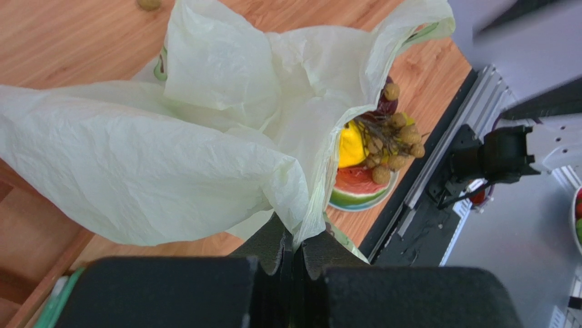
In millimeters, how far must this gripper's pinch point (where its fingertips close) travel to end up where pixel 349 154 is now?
271

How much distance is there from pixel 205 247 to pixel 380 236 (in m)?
0.29

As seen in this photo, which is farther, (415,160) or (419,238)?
(415,160)

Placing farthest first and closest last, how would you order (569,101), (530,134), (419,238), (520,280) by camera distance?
(520,280) > (419,238) > (530,134) > (569,101)

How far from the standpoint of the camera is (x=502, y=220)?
2.062 feet

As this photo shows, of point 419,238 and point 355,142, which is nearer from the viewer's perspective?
point 355,142

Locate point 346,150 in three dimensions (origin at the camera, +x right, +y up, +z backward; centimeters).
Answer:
(7.0, 2.2, -40.0)

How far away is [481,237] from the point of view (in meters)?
0.59

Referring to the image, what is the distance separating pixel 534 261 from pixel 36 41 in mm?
958

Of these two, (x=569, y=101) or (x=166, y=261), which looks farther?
(x=569, y=101)

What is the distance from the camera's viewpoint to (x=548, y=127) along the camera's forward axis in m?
0.43

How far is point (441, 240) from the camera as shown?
21.24 inches

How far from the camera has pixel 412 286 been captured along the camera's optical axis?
0.03 metres

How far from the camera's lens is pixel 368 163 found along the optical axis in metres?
0.44

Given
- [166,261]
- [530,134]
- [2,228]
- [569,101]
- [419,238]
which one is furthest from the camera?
[419,238]

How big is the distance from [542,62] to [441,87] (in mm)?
258

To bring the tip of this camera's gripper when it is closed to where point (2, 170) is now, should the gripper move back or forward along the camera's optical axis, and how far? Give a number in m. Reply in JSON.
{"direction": "forward", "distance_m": 0.114}

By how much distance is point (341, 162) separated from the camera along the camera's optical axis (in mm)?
419

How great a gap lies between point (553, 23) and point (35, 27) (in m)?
0.87

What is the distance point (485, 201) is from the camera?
0.61 meters

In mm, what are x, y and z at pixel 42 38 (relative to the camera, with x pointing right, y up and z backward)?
(-285, 144, -329)

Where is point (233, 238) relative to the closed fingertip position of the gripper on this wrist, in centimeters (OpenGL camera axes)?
(-8.0, -7.5, -23.7)

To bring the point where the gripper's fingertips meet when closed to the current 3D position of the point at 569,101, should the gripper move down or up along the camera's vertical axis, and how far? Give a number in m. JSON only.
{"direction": "up", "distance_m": 0.057}

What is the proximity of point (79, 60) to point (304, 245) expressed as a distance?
389 mm

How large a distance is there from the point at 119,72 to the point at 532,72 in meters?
0.84

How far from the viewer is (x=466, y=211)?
0.58 m

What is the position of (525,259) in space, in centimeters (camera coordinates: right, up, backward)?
(50.8, -20.4, -64.3)
